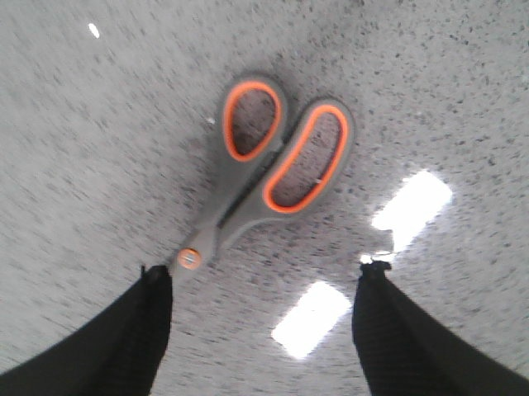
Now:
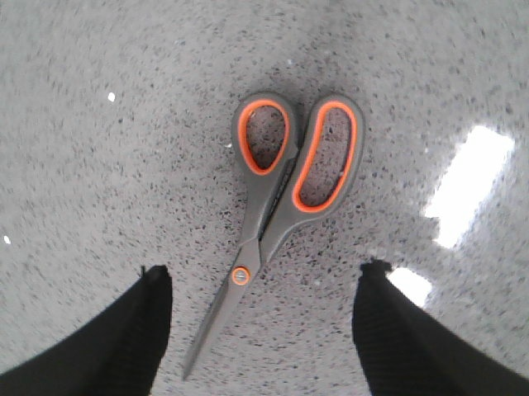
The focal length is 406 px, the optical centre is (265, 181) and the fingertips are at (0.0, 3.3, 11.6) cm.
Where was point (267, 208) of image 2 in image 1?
[235, 196]
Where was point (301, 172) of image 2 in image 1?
[279, 169]
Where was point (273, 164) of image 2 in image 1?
[252, 152]
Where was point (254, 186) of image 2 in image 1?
[228, 169]
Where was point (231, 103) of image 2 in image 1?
[223, 76]
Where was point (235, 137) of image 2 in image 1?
[219, 113]
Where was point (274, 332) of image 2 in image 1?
[208, 323]
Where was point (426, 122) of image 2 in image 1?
[412, 152]
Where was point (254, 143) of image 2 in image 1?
[238, 126]
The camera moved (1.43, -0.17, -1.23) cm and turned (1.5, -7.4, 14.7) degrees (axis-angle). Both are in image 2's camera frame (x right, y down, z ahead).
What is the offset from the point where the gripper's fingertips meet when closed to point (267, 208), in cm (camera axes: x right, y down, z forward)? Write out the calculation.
Same point in image 1: (235, 196)
Lens distortion: small
Without the rotation = (235, 196) rotated by (-1.5, 7.4, -14.7) degrees = (293, 207)
Disparity in x = 293 - 267 = 26 px
Pixels from centre = 293 - 265 = 28 px
Depth = (focal length * move right - pixels from centre * move ahead) / disparity = (406 * 1.43 - 28 * (-1.23)) / 26 = (580.58 - (-34.44)) / 26 = 615.02 / 26 = 23.7 cm
Right of the camera = (x - centre x) * depth / focal length = (267 - 265) * 23.7 / 406 = 0.1 cm
Down from the camera = (y - centre y) * depth / focal length = (208 - 181) * 23.7 / 406 = 1.6 cm
From the fingertips = (right, down, depth) - fingertips = (0.1, 1.6, 23.7) - (0.0, 3.3, 11.6) = (0.1, -1.7, 12.1) cm
Between the fingers? no
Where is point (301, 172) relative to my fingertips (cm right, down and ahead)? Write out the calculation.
Same point in image 1: (279, 169)
Lens distortion: small
Without the rotation = (279, 169) rotated by (-1.5, 7.4, -14.7) degrees = (329, 169)
Disparity in x = 329 - 301 = 28 px
Pixels from centre = 329 - 265 = 64 px
Depth = (focal length * move right - pixels from centre * move ahead) / disparity = (406 * 1.43 - 64 * (-1.23)) / 28 = (580.58 - (-78.72)) / 28 = 659.3 / 28 = 23.5 cm
Right of the camera = (x - centre x) * depth / focal length = (301 - 265) * 23.5 / 406 = 2.1 cm
Down from the camera = (y - centre y) * depth / focal length = (172 - 181) * 23.5 / 406 = -0.5 cm
From the fingertips = (right, down, depth) - fingertips = (2.1, -0.5, 23.5) - (0.0, 3.3, 11.6) = (2.1, -3.8, 11.9) cm
Between the fingers? no
